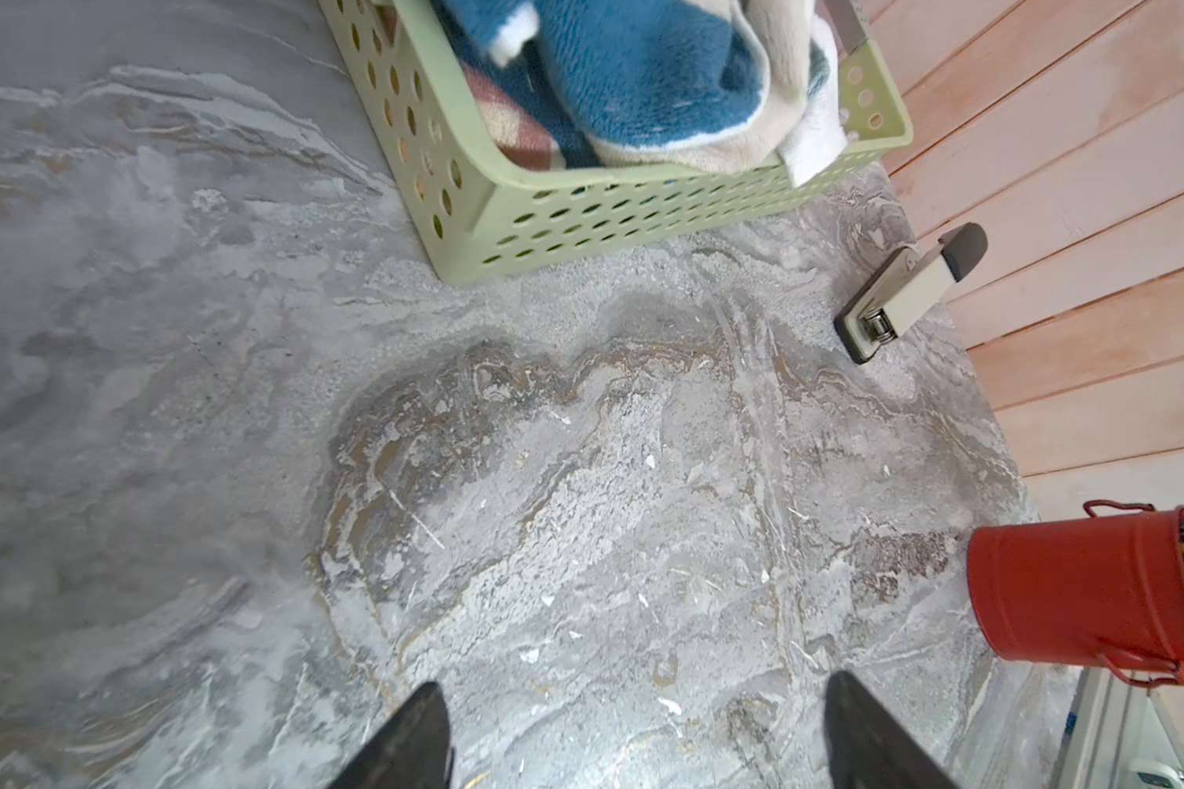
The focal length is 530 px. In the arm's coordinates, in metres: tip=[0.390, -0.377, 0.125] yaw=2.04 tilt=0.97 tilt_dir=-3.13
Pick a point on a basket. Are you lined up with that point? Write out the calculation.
Basket: pixel (502, 219)
Going straight down, the gripper lands at: (456, 667)
Gap right in the image ≈ -0.016 m (measured parallel to the ground, though from here the point appears right of the landing spot)
Gap up in the image ≈ 0.129 m
Image right, in the arm's axes = (cos(yaw), sin(yaw)) = (cos(2.04), sin(2.04)) = (-0.452, 0.892)
Image up, in the arm's axes = (-sin(yaw), cos(yaw)) = (-0.892, -0.452)
Move = gap right × image right + gap up × image up = -0.016 × (-0.452, 0.892) + 0.129 × (-0.892, -0.452) = (-0.108, -0.073) m
Target = tip + move = (0.390, -0.377) + (-0.108, -0.073) = (0.282, -0.450) m
Distance to move = √((-0.108)² + (-0.073)²) = 0.130 m
Lined up (within 0.02 m)? 0.130 ≥ 0.02, so no
